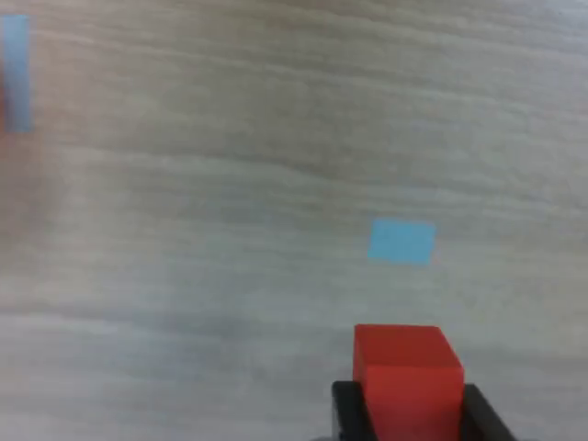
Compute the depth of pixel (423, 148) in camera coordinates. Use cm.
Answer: 23 centimetres
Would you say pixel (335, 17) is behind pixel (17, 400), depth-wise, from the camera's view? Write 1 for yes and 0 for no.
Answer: 0
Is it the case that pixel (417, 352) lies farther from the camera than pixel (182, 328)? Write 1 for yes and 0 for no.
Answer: 0
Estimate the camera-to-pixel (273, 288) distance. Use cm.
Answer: 25 centimetres
